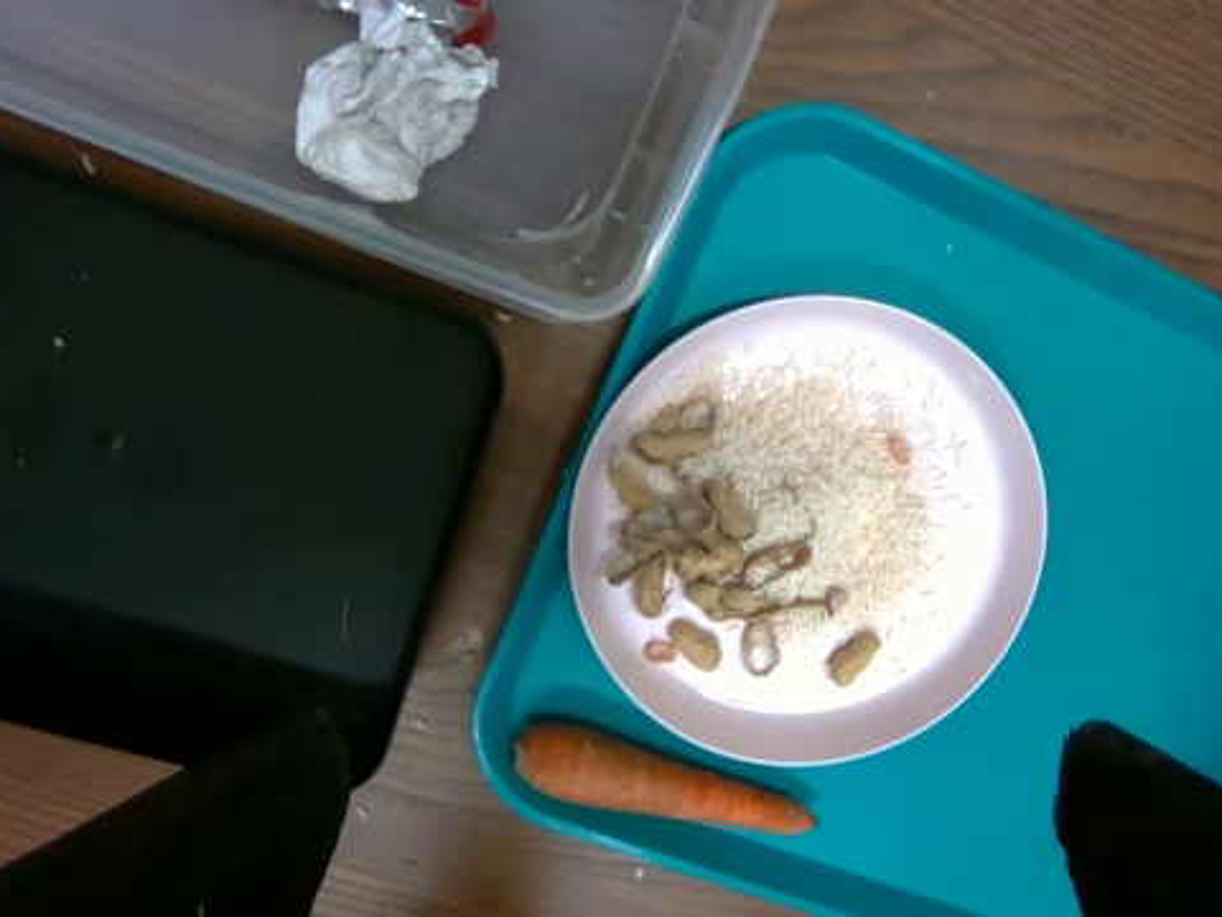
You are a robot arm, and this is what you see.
The white plate is how far from the camera (centimetres)?
Answer:
34.3
Any idea how wide the white plate is (centimetres)?
Answer:
18.5
